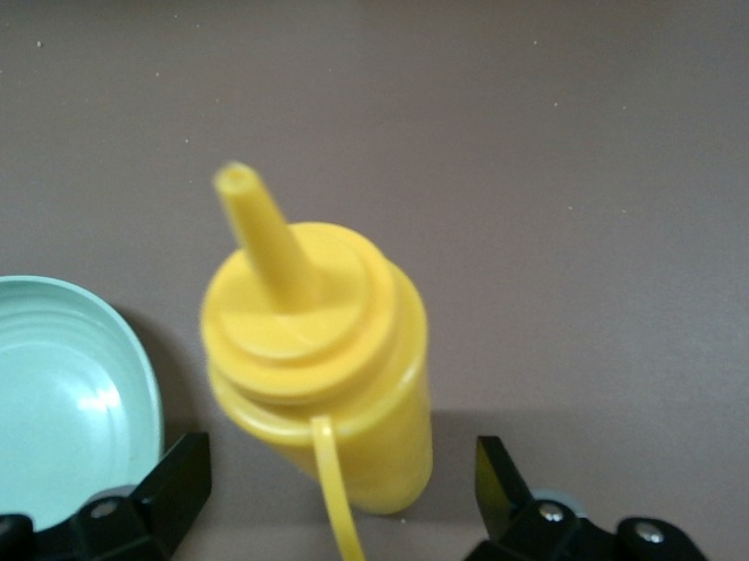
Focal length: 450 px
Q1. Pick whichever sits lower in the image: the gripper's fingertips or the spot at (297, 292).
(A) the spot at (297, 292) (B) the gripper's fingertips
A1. (B)

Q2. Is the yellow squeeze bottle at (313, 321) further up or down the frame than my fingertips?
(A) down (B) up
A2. (B)

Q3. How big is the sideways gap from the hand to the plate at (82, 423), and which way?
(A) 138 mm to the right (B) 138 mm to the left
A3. (B)

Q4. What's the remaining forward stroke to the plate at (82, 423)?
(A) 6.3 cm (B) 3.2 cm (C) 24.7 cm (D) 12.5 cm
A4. (A)

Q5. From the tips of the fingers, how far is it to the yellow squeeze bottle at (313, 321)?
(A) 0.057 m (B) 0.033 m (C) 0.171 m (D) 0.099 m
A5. (D)

